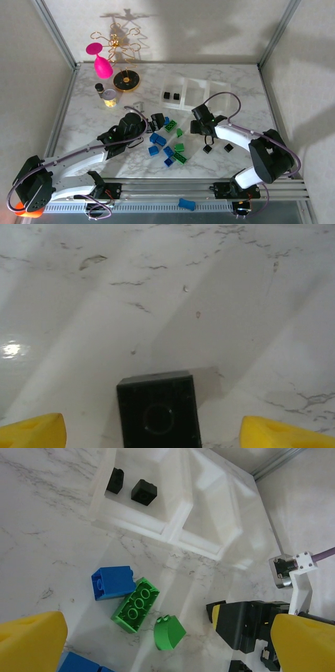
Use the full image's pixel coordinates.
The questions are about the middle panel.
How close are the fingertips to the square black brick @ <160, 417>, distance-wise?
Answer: 0.9 centimeters
